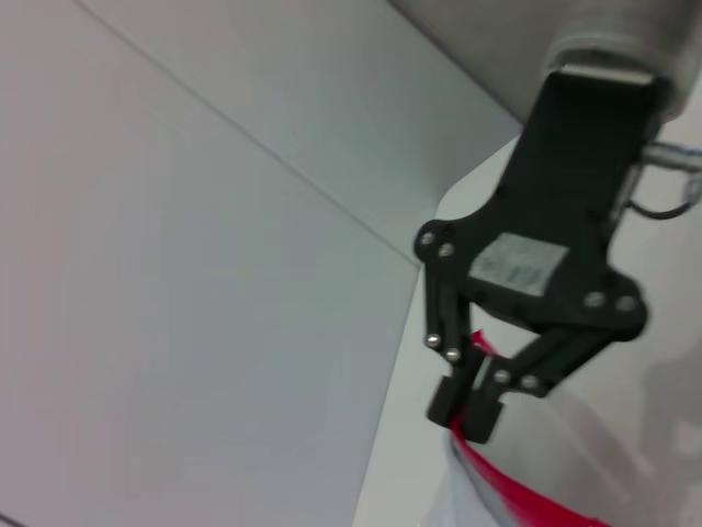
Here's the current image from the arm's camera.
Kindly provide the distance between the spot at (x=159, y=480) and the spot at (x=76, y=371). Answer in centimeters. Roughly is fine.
Roughly 10cm
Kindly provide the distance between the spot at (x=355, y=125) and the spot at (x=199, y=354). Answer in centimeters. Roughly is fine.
Roughly 40cm
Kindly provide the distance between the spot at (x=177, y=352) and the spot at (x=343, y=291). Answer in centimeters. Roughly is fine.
Roughly 21cm
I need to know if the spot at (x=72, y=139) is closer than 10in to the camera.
Nope
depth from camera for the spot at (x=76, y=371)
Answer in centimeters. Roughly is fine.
Roughly 47cm
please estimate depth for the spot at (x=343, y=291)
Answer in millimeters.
Roughly 681mm
